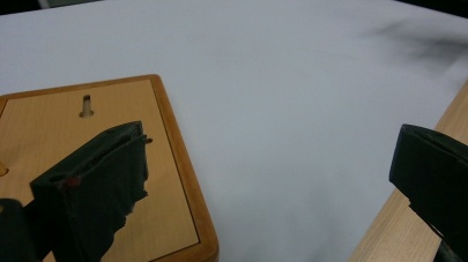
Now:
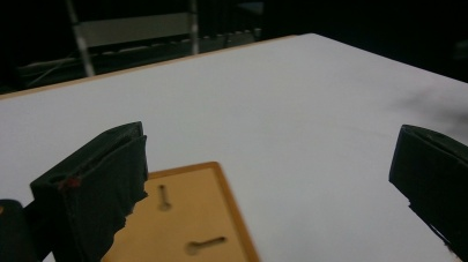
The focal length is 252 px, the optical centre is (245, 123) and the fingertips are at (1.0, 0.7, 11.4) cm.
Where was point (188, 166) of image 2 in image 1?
[124, 78]
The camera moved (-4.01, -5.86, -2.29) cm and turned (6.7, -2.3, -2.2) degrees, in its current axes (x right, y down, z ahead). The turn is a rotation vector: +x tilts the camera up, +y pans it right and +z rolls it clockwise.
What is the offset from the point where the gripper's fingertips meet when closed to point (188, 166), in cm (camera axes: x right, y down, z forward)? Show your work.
Match in image 1: (124, 78)
Lens distortion: small
Corrected for the turn = (124, 78) rotated by (-6.7, 2.3, 2.2) degrees = (139, 104)
Disparity in y = 104 − 166 = -62 px
Pixels from centre = 104 − 123 = -19 px
Depth = (focal length × move down − pixels from centre × move ahead) ÷ disparity = (252 × (-5.86) − (-19) × (-2.29)) ÷ (-62) = (-1476.72 − 43.51) ÷ (-62) = -1520.23 ÷ (-62) = 24.5 cm
Right of the camera = (x − centre x) × depth ÷ focal length = (188 − 245) × 24.5 ÷ 252 = -5.5 cm
Down from the camera = (y − centre y) × depth ÷ focal length = (166 − 123) × 24.5 ÷ 252 = 4.2 cm
From the fingertips = (right, down, depth) − fingertips = (-5.5, 4.2, 24.5) − (1.0, 0.7, 11.4) = (-6.5, 3.5, 13.1) cm
Is that point where the fingertips would close? no
